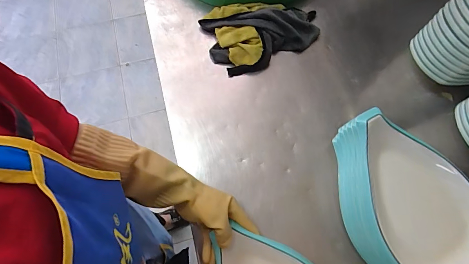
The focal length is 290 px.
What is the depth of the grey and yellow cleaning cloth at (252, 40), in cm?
63.6
